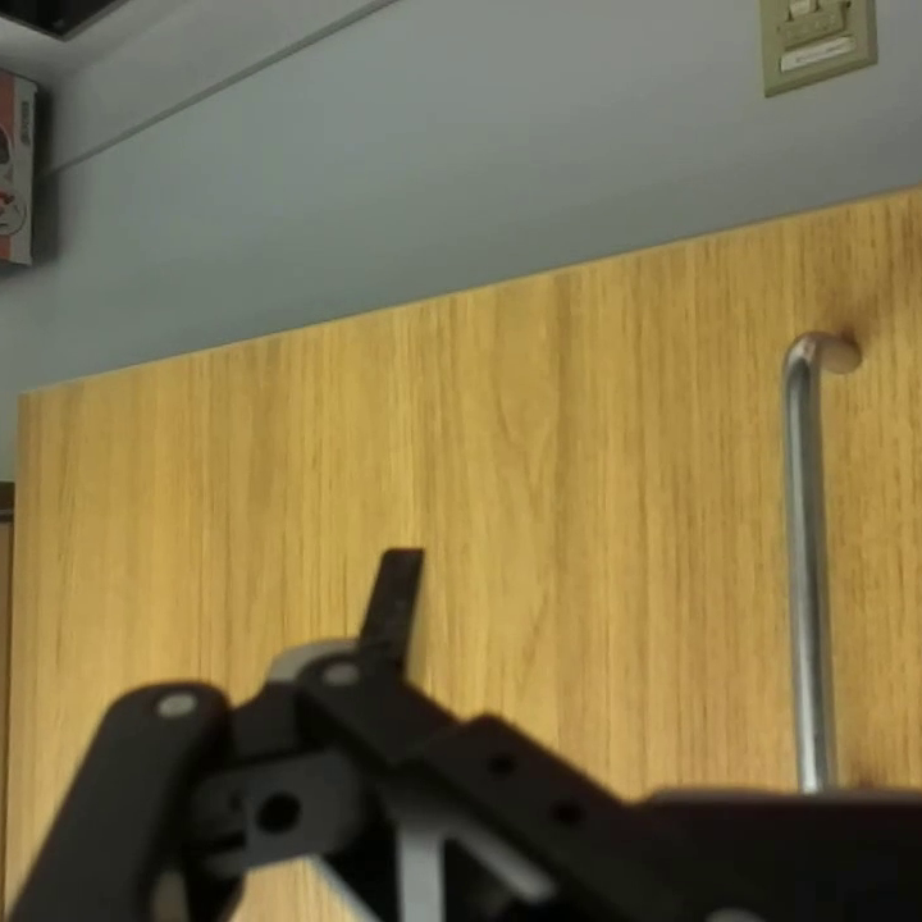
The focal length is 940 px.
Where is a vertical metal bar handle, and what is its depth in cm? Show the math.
Position in the image: (821, 354)
Edges: (797, 764), (823, 333)
Size in the image = sqrt((823 - 797)^2 + (764 - 333)^2) = 432 px
True size ≈ 9.2 cm
Distance from the camera = focal length * true size / size in the image = 940 * 9.2 / 432 = 20.0 cm
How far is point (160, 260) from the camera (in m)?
1.080
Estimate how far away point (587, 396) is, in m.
0.270
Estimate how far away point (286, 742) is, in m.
0.112
